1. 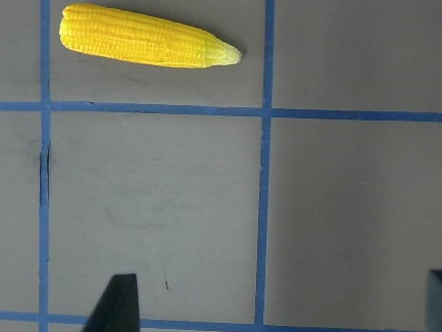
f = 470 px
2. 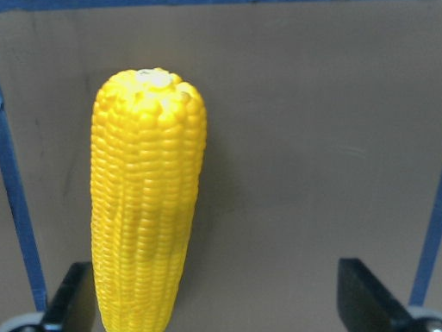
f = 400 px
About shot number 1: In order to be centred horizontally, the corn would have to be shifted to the right.
